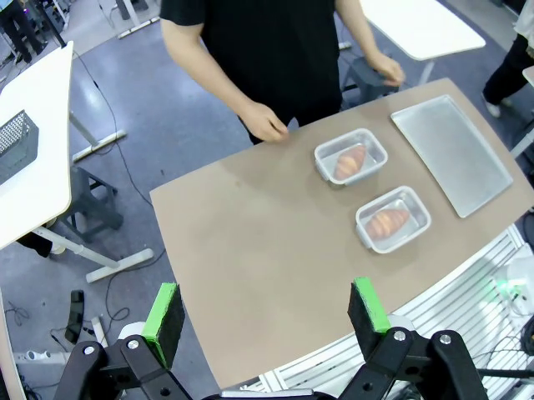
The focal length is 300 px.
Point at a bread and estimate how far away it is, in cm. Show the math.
Pixel: (386, 222)
Opposite edges: (377, 212), (397, 232)
Span in pixels = sqrt((397 - 377)^2 + (232 - 212)^2) = 28 px
True span ≈ 7.6 cm
Depth = focal length * true span / span in pixels = 300 * 7.6 / 28 = 81.4 cm
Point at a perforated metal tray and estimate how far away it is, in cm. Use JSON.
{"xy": [462, 162], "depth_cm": 84.2}
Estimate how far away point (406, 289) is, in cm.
71.0
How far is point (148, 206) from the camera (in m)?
1.84
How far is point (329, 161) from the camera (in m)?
0.87
